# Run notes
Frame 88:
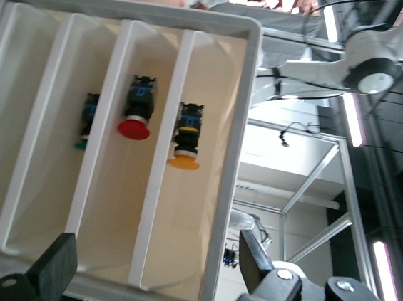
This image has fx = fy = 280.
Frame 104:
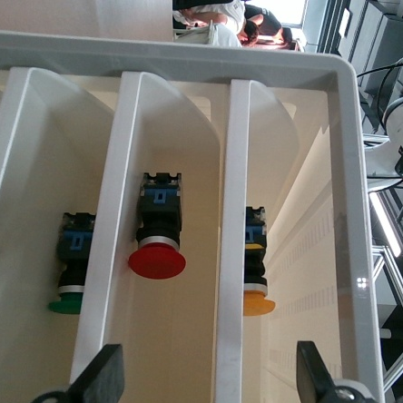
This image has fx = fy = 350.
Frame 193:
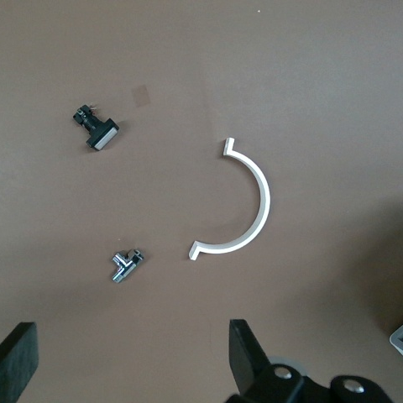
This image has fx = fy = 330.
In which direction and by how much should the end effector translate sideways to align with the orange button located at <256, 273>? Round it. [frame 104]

Right by 0.03 m

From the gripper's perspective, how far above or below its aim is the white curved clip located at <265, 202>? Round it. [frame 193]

Up by 0.04 m

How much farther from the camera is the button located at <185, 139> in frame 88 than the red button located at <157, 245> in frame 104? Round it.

0.09 m

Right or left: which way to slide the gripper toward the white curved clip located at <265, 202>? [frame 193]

Right

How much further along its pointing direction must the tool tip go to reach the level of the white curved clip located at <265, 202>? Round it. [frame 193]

0.34 m

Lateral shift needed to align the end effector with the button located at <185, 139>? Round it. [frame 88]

Right by 0.02 m

